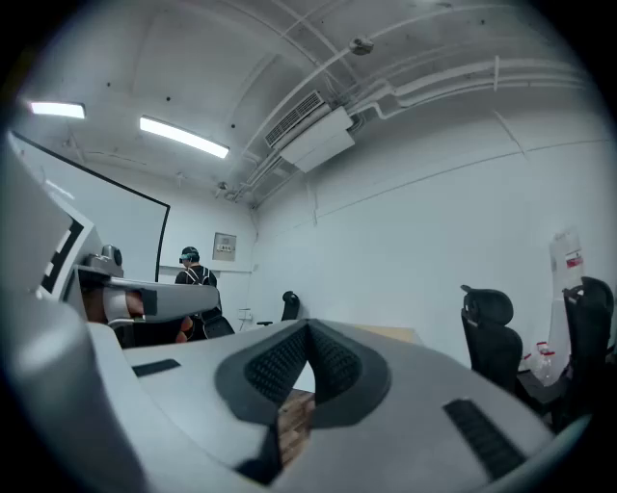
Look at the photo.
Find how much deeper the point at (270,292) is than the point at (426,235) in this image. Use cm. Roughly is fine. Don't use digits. one hundred fifty-one centimetres
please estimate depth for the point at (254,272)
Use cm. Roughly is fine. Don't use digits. three hundred eighteen centimetres
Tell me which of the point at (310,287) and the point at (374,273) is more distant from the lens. the point at (310,287)
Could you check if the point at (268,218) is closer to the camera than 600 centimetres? yes
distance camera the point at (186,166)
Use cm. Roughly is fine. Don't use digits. two hundred ten centimetres
